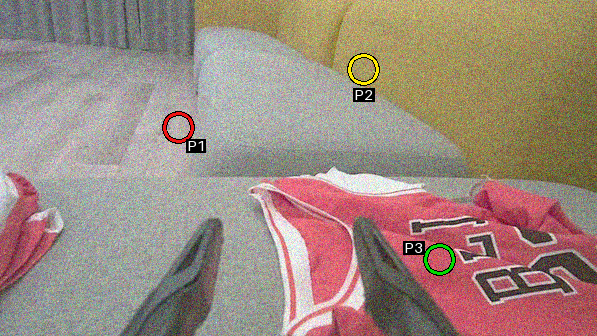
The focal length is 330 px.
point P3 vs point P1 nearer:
point P3
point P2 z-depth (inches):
51.6
